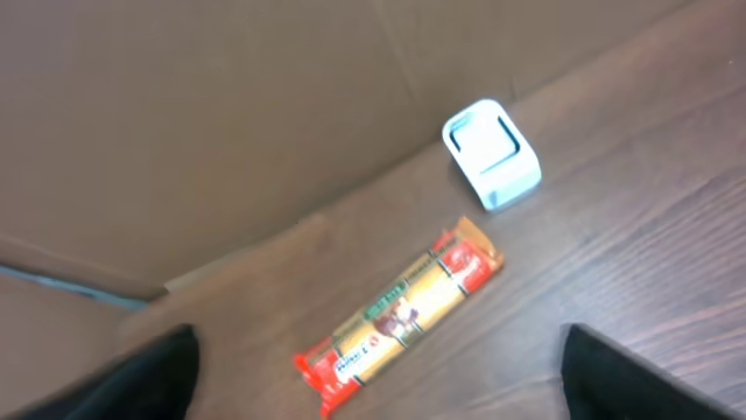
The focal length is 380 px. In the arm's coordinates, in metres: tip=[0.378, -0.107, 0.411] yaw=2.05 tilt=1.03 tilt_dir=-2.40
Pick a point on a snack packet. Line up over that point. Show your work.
Snack packet: at (396, 315)
Going straight down, the gripper lands at: (512, 409)
Offset right in the picture ≈ -0.131 m
Offset up in the picture ≈ 0.116 m
Picture right, in the arm's axes = (cos(yaw), sin(yaw)) = (cos(2.05), sin(2.05)) = (-0.461, 0.887)
Picture up, in the arm's axes = (-sin(yaw), cos(yaw)) = (-0.887, -0.461)
Move = offset right · picture right + offset up · picture up = -0.131 · (-0.461, 0.887) + 0.116 · (-0.887, -0.461) = (-0.043, -0.170) m
Target = tip + move = (0.378, -0.107) + (-0.043, -0.170) = (0.335, -0.277) m
Length of the move = √((-0.043)² + (-0.170)²) = 0.175 m
Lined up to begin with (within 0.02 m)? 0.175 ≥ 0.02, so no
